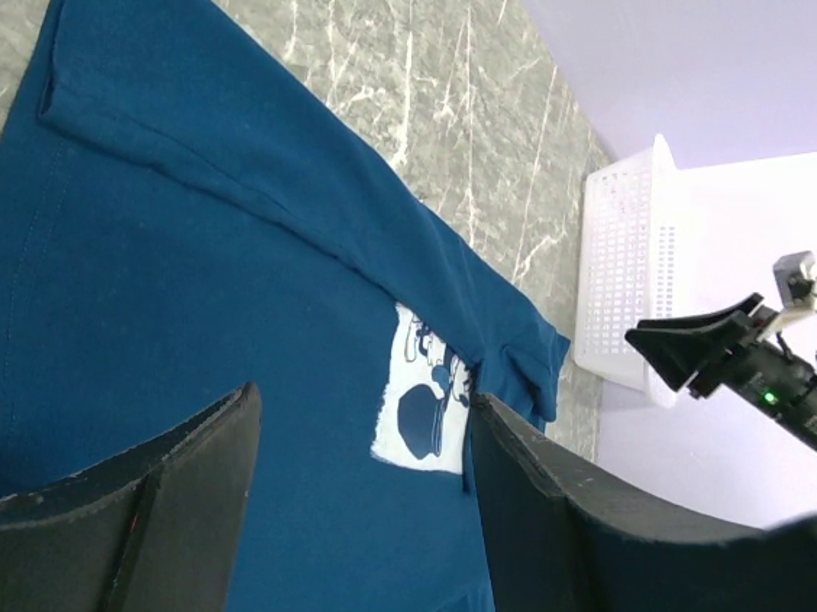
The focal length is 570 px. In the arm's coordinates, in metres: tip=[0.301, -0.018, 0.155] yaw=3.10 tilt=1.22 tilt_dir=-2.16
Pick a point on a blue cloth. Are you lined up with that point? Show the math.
Blue cloth: at (187, 236)
Going straight down, the gripper lands at: (91, 386)
Gap right in the picture ≈ 0.043 m
Gap up in the picture ≈ 0.071 m
Picture right, in the arm's axes = (cos(yaw), sin(yaw)) = (cos(3.10), sin(3.10)) = (-0.999, 0.042)
Picture up, in the arm's axes = (-sin(yaw), cos(yaw)) = (-0.042, -0.999)
Move = gap right × picture right + gap up × picture up = 0.043 × (-0.999, 0.042) + 0.071 × (-0.042, -0.999) = (-0.046, -0.069) m
New position = tip + move = (0.301, -0.018) + (-0.046, -0.069) = (0.255, -0.087) m
Distance to move = √((-0.046)² + (-0.069)²) = 0.083 m
Lined up (within 0.02 m)? 0.083 ≥ 0.02, so no
